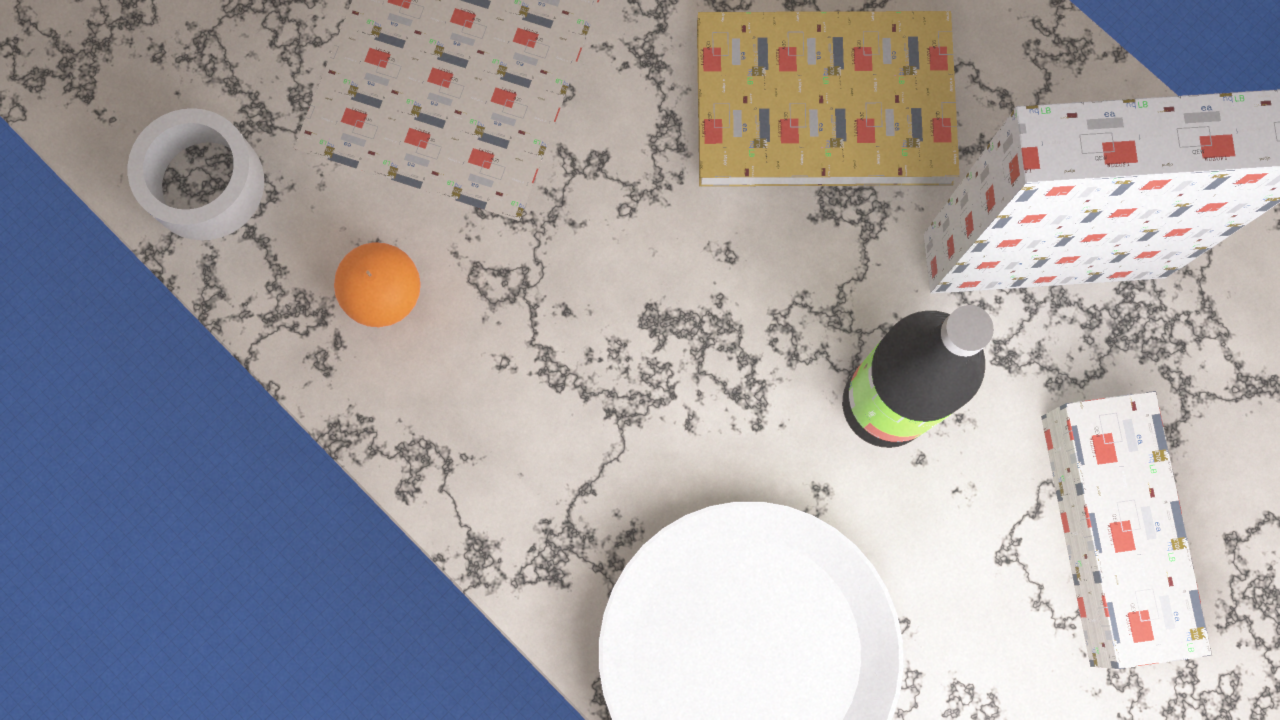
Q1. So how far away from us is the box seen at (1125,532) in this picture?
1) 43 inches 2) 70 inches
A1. 1)

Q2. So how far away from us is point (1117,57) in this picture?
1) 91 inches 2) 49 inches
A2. 2)

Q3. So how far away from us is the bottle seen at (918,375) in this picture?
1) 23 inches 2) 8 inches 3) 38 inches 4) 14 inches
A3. 3)

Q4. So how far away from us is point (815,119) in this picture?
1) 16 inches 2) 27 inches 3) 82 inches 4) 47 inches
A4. 4)

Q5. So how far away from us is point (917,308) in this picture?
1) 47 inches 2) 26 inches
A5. 1)

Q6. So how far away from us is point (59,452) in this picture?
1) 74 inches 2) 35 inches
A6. 1)

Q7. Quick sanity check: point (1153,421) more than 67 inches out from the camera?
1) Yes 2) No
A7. 2)

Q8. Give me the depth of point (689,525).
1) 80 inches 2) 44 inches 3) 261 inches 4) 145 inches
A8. 2)

